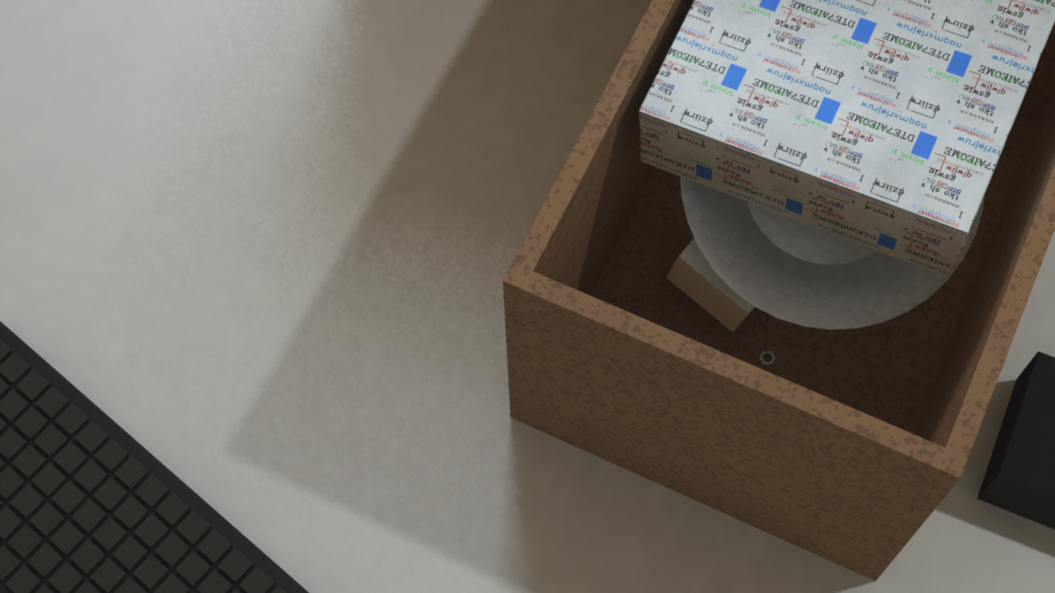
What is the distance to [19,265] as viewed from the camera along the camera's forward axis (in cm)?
108.8

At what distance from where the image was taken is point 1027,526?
100.5cm

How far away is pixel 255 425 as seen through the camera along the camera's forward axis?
103.8cm

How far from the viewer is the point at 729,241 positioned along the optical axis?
3.167 feet

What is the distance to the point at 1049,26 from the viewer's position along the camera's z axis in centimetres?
88.7

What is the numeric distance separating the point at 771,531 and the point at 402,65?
1.437 ft

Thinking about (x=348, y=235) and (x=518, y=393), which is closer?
(x=518, y=393)

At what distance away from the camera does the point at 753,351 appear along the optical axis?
3.456 feet

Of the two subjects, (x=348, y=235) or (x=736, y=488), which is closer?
(x=736, y=488)

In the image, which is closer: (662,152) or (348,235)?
(662,152)

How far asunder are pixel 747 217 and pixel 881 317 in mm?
103

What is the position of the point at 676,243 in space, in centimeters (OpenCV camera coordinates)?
(10.5, -3.7, 108.7)

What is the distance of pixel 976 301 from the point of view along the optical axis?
0.987m

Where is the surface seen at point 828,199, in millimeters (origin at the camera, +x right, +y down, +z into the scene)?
(172, -55, 880)

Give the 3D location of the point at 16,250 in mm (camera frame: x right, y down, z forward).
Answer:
(-361, -32, 1093)

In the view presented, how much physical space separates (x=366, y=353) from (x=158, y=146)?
228 mm

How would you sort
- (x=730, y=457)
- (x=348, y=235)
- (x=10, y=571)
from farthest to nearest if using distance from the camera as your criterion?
(x=348, y=235)
(x=10, y=571)
(x=730, y=457)

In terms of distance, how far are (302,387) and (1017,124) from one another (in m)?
0.547

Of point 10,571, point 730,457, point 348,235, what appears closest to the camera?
point 730,457

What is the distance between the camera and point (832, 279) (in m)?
0.970

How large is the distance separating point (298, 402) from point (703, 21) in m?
0.373

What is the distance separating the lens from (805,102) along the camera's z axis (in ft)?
2.890

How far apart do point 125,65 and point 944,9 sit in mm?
601
